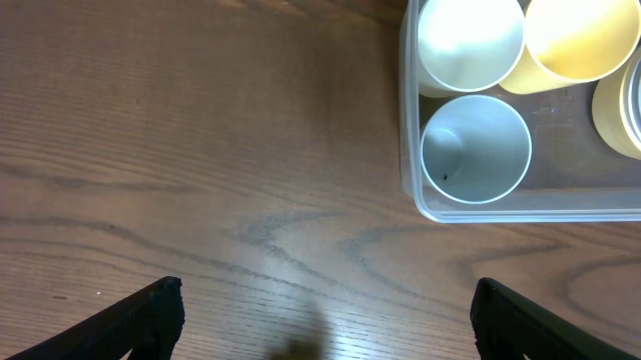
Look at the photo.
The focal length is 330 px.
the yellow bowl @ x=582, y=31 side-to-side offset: right: 194 mm
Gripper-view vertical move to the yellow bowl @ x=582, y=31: up
